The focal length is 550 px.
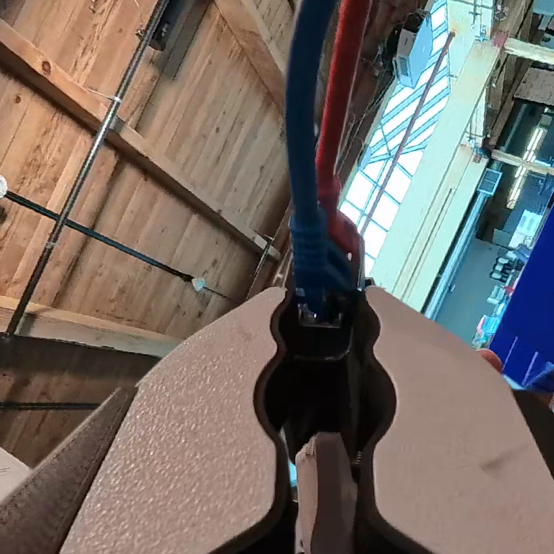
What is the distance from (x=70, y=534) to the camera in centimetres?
6.9

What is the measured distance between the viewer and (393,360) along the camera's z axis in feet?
0.323

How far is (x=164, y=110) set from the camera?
13.318 feet

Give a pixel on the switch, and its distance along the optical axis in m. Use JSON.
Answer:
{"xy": [325, 341], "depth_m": 0.136}

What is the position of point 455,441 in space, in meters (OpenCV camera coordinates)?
(0.028, 0.026, 0.079)

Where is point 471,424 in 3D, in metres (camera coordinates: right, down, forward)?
(0.031, 0.024, 0.082)

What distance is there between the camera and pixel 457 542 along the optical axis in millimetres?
64

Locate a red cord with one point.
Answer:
[332, 136]

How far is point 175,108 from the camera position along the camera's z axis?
163.11 inches

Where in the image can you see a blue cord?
(301,101)

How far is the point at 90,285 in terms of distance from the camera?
13.180 feet

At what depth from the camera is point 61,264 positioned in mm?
3705

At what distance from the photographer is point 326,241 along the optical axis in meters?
0.123
